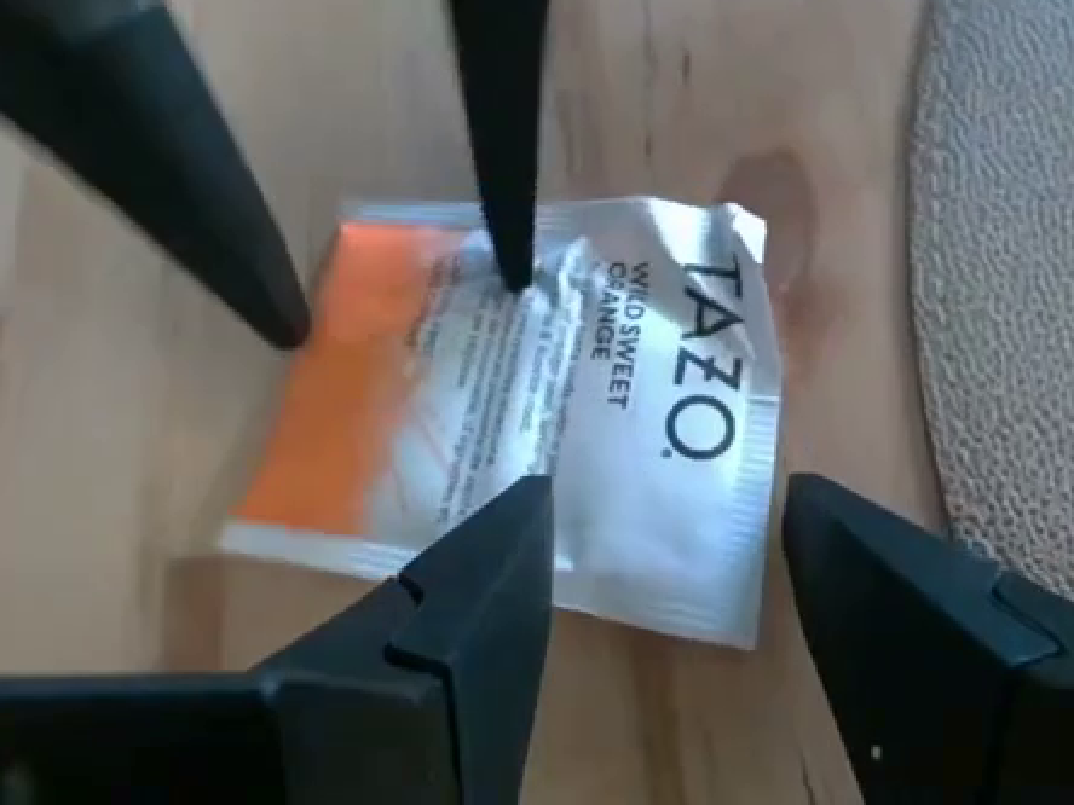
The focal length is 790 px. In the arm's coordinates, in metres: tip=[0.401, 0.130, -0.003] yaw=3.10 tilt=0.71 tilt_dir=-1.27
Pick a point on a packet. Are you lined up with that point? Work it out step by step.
Packet: pixel (598, 380)
Where the gripper would land, going straight down: (684, 505)
Gap right in the picture ≈ -0.013 m
Gap up in the picture ≈ 0.019 m
Picture right, in the arm's axes = (cos(yaw), sin(yaw)) = (cos(3.10), sin(3.10)) = (-0.999, 0.042)
Picture up, in the arm's axes = (-sin(yaw), cos(yaw)) = (-0.042, -0.999)
Move = gap right * picture right + gap up * picture up = -0.013 * (-0.999, 0.042) + 0.019 * (-0.042, -0.999) = (0.012, -0.020) m
Goal = tip + move = (0.401, 0.130) + (0.012, -0.020) = (0.413, 0.110) m
Distance to move = sqrt(0.012^2 + (-0.020)^2) = 0.023 m
Lined up (within 0.02 m)? 0.023 >= 0.02, so no
